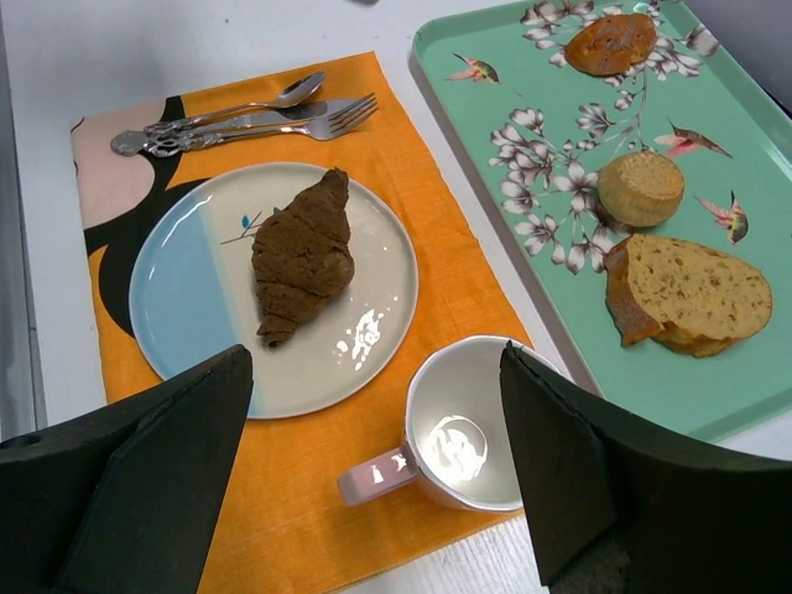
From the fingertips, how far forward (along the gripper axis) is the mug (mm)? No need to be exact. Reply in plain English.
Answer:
42 millimetres or so.
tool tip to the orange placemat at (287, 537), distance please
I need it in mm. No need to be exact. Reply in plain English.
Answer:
Approximately 198 millimetres.
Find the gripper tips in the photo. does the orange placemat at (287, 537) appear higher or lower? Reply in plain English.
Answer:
In the photo, the orange placemat at (287, 537) appears lower than the gripper tips.
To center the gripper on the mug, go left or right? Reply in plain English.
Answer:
Right, no doubt.
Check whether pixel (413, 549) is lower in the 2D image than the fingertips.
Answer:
Yes.
